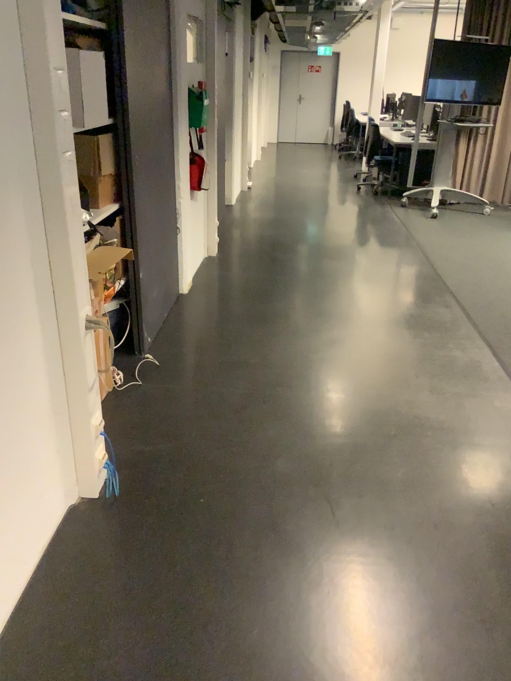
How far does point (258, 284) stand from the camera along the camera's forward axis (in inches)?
173

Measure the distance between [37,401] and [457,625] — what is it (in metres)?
1.43

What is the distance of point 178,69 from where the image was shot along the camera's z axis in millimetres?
3402

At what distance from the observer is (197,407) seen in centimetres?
273

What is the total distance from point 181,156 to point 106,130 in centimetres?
125

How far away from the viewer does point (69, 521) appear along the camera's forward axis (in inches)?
78.6

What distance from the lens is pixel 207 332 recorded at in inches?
139

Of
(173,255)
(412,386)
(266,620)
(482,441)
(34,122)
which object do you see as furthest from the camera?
(173,255)

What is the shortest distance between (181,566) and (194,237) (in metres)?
2.93

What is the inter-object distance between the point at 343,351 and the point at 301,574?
5.61 feet

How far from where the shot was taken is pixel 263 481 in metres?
2.24

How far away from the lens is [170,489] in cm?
218

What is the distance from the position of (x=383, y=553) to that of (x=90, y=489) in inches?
42.3

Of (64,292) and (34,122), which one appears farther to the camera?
(64,292)

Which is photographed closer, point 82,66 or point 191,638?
point 191,638

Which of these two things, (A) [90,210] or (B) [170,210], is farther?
(B) [170,210]

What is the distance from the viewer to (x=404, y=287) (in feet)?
14.5

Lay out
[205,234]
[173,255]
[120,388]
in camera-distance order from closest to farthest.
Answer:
[120,388] → [173,255] → [205,234]

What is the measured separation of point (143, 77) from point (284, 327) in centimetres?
167

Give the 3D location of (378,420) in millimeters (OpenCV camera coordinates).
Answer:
(581, 411, 2664)

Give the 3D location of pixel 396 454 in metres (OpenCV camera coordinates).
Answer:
(0.61, 0.52, 2.42)

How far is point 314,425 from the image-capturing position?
2.61 m

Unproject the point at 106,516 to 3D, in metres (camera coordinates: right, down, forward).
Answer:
(-0.53, 0.66, 2.03)
